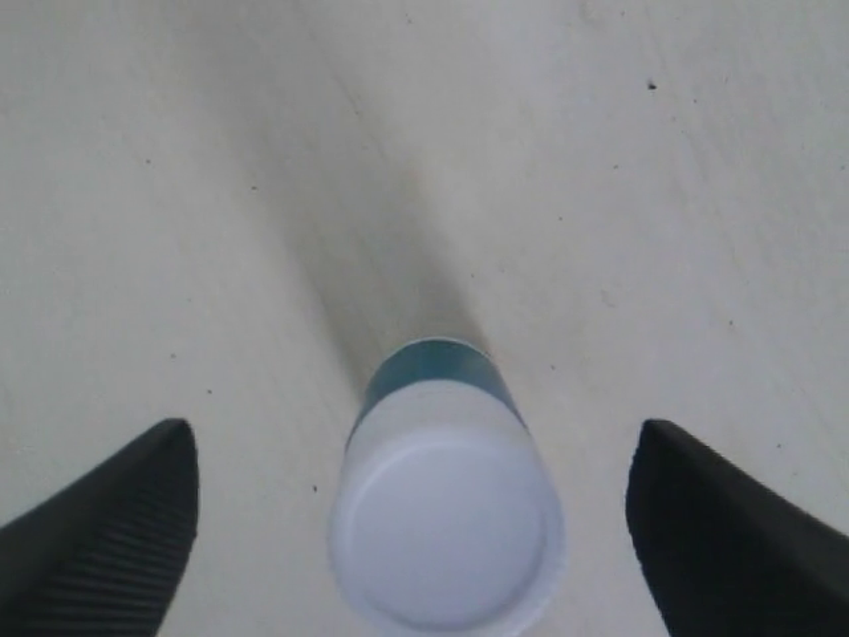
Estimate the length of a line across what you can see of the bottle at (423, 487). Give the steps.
Real size ≈ 3.2 cm
Edges: (338, 487), (553, 487)
Size in pixels = 553 − 338 = 215 px
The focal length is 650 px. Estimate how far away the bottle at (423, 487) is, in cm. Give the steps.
Depth = focal length × real size ÷ size in pixels = 650 × 3.2 ÷ 215 = 9.7 cm
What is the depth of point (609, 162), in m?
0.17
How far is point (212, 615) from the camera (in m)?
0.18
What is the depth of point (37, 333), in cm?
17.2
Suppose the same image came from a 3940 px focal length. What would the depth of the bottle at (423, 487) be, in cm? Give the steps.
Depth = focal length × real size ÷ size in pixels = 3940 × 3.2 ÷ 215 = 58.6 cm
